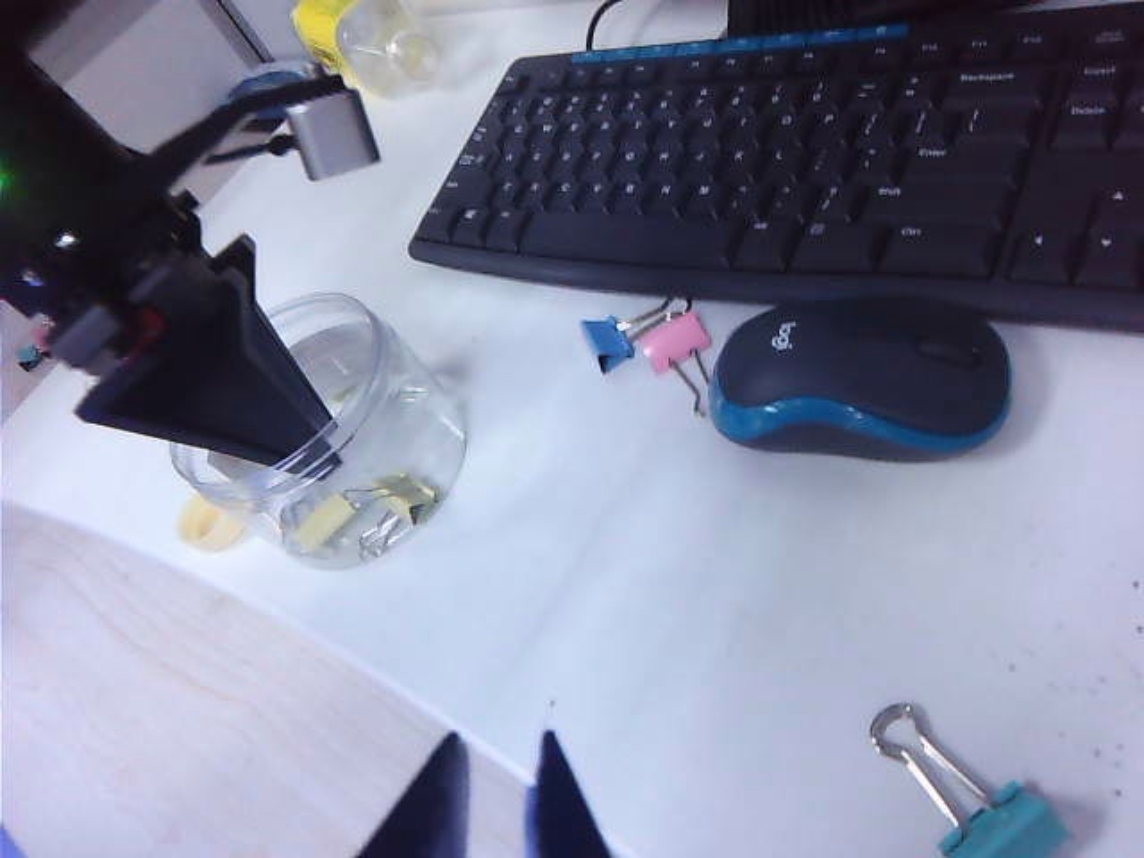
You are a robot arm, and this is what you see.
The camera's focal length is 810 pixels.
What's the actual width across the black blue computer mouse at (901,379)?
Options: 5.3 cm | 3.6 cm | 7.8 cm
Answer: 5.3 cm
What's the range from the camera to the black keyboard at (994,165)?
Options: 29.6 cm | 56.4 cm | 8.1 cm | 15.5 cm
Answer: 29.6 cm
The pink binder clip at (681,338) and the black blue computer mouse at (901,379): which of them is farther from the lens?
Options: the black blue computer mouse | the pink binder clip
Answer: the pink binder clip
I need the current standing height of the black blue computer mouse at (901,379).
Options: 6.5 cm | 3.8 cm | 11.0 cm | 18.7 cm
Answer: 3.8 cm
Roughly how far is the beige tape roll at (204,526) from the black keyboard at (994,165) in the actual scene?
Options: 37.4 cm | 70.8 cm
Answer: 37.4 cm
